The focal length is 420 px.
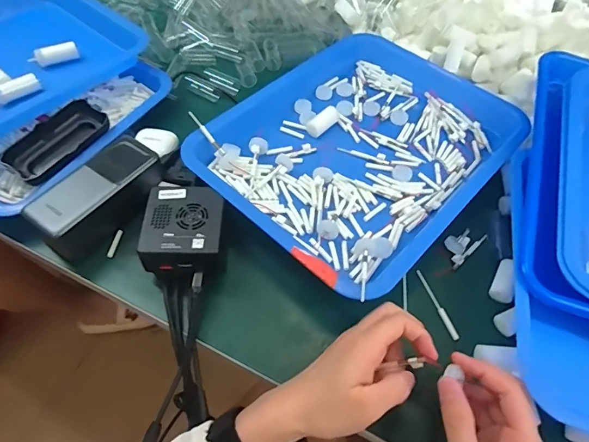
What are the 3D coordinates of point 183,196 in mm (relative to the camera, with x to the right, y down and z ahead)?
(-107, -23, 403)

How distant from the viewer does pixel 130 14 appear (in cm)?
64.5

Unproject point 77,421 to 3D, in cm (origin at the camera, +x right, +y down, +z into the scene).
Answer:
(-53.9, 49.7, 103.4)

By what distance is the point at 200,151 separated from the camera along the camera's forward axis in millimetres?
445

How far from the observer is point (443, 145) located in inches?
19.09

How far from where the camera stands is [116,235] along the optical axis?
426 millimetres

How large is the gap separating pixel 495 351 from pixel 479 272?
0.082m

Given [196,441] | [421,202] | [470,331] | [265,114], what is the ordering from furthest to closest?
[265,114]
[421,202]
[470,331]
[196,441]

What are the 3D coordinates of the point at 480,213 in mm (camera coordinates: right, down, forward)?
(202, -8, 452)

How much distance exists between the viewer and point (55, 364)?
1024 mm

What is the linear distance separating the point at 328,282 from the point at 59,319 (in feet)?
3.007

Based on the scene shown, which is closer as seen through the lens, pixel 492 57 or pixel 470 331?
pixel 470 331

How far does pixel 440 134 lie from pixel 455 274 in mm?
175

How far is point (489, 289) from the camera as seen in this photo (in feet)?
1.319

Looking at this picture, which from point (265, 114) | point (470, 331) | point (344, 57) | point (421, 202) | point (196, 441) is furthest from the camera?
point (344, 57)

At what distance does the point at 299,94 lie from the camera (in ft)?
1.710

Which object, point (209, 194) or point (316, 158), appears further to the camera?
point (316, 158)

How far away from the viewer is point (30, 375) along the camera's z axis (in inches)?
39.52

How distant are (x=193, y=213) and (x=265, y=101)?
18.0 centimetres

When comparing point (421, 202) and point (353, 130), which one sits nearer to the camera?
point (421, 202)

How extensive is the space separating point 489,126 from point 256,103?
28.3 cm

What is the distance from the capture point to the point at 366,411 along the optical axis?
286 mm

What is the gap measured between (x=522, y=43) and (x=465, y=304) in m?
0.391
